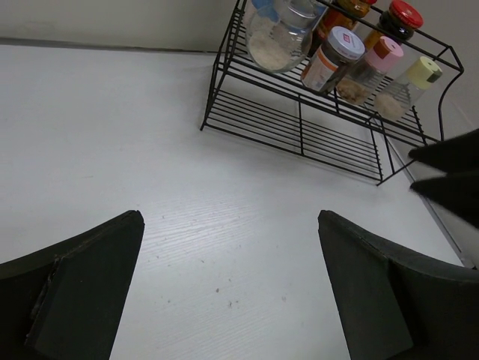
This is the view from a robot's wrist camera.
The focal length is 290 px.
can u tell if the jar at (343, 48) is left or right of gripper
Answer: I'd say right.
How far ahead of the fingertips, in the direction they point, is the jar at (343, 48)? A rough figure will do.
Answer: About 13 inches along the axis.
